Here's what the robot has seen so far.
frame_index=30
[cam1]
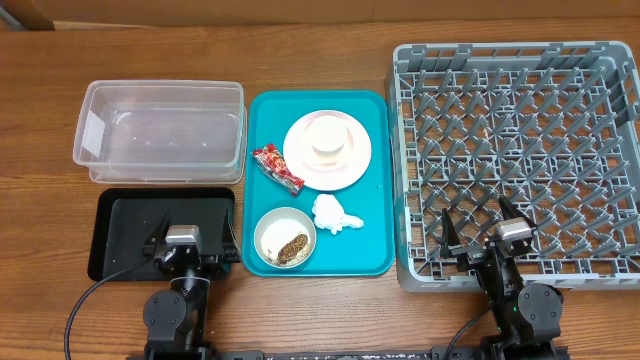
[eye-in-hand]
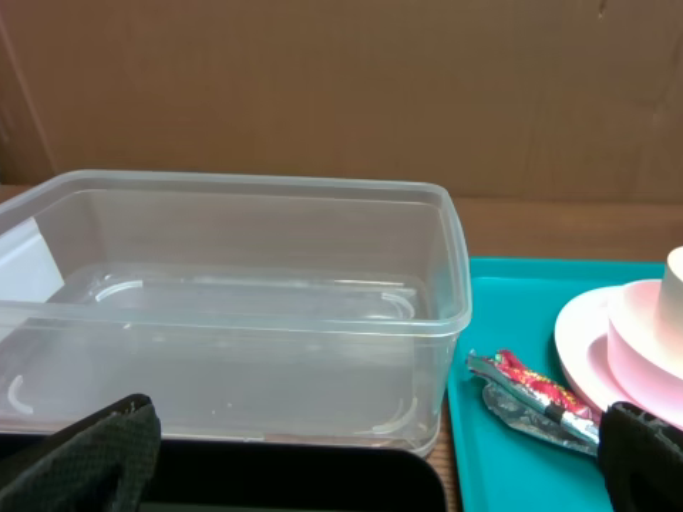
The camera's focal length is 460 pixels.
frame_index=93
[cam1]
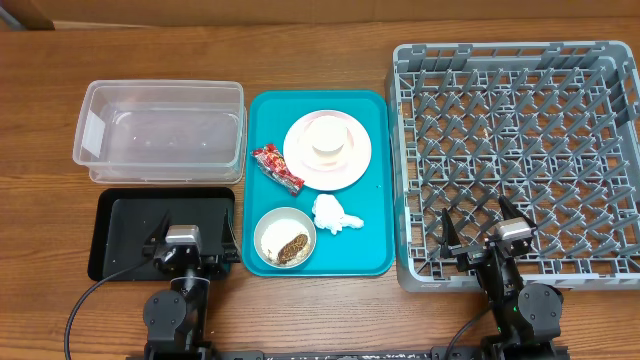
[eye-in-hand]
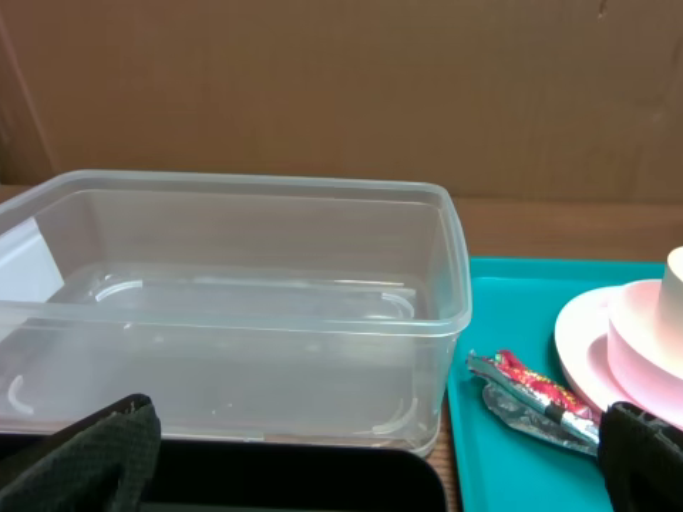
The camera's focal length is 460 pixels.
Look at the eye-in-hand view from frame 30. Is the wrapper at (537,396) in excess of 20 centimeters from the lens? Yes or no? Yes.
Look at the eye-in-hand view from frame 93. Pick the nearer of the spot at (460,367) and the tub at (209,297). The spot at (460,367).
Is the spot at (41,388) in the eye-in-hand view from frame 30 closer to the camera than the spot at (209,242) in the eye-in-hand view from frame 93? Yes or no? Yes.
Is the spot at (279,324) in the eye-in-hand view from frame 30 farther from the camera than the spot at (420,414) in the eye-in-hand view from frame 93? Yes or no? No.
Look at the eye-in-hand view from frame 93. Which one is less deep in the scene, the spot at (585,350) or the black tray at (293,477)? The black tray at (293,477).
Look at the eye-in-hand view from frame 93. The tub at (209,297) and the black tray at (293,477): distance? 21.0 centimeters.
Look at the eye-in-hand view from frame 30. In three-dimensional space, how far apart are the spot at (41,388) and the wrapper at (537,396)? 30.2 centimeters.
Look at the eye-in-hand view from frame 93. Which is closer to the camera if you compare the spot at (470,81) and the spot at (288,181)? The spot at (288,181).
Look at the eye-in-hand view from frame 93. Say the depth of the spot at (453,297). 25.3 centimeters.
